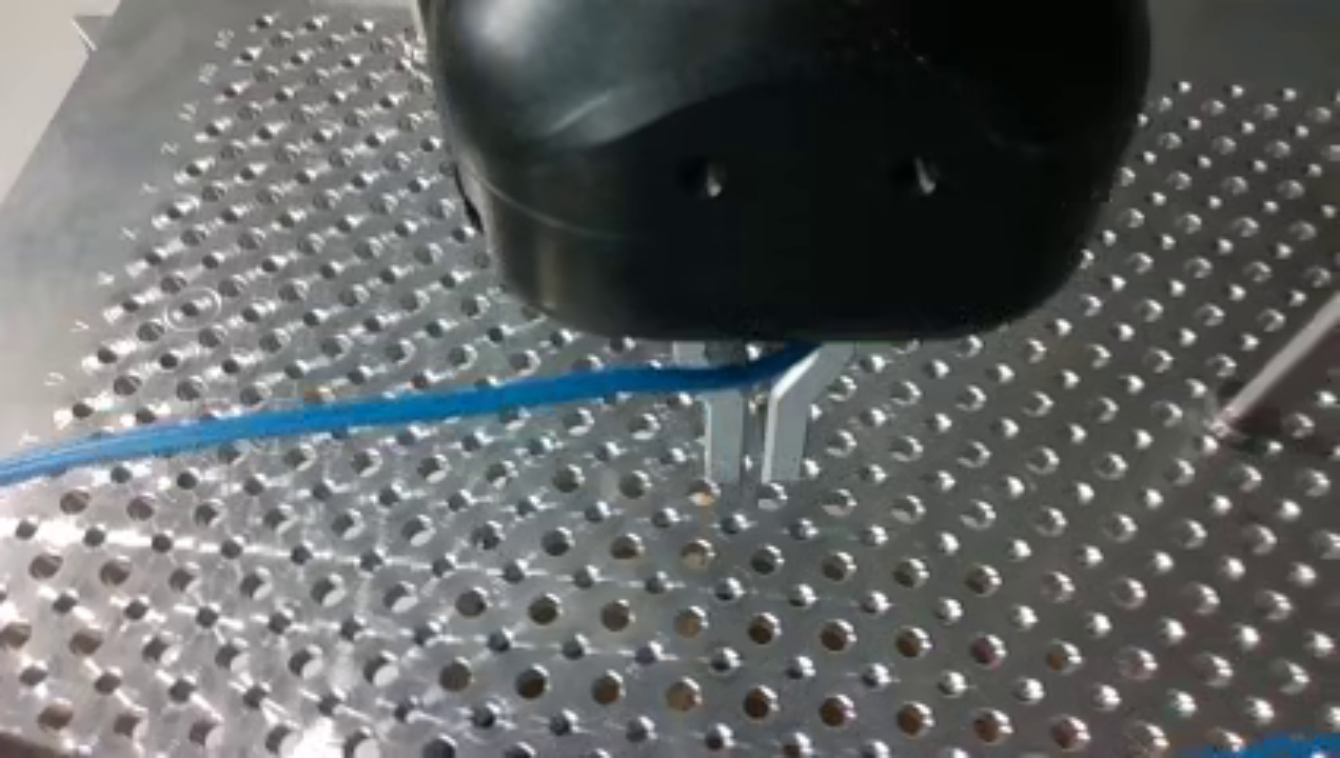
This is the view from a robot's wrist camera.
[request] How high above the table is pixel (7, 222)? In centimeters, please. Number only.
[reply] 0.0
